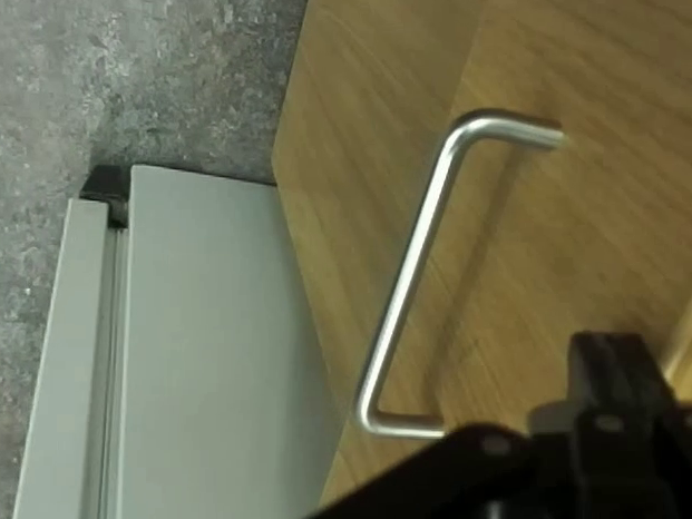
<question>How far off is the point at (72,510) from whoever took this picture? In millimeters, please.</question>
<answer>531</answer>
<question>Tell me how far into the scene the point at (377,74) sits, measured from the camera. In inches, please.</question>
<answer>23.1</answer>
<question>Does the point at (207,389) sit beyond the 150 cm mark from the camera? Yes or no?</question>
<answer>no</answer>
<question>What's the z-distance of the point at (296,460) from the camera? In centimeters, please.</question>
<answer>60.3</answer>
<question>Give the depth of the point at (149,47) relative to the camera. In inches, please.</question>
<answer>38.3</answer>
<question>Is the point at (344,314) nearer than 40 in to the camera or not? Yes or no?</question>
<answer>yes</answer>
